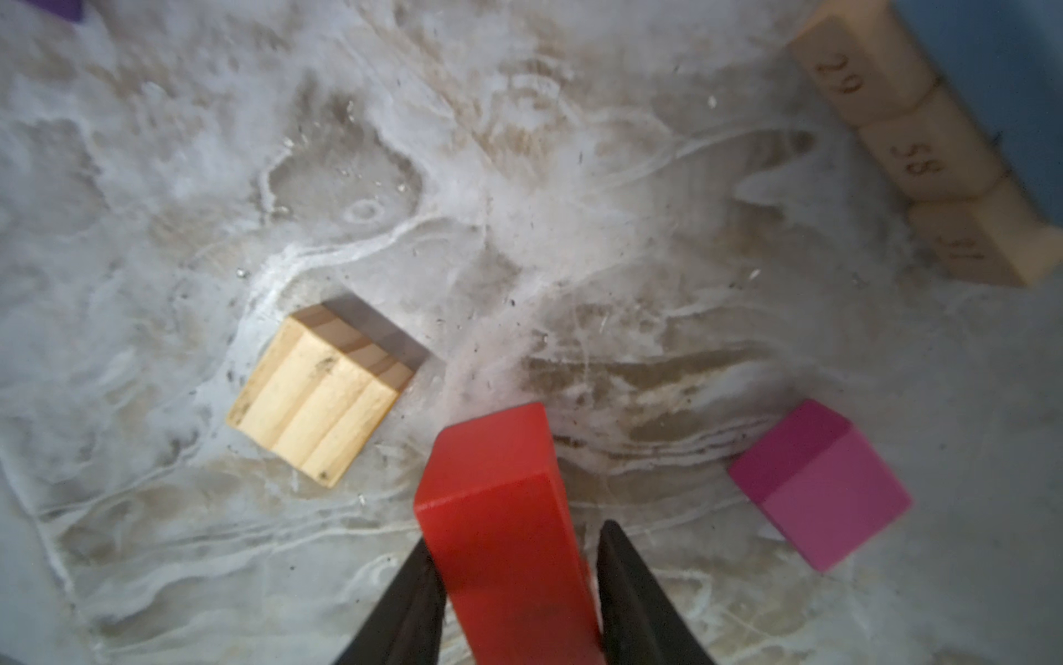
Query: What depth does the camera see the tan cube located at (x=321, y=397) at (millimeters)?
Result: 86
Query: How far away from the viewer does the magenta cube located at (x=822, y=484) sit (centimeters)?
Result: 9.3
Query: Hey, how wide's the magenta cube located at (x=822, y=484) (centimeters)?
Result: 2.9
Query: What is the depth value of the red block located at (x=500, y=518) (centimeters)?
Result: 7.7
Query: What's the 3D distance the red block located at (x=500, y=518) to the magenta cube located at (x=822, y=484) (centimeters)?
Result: 8.1
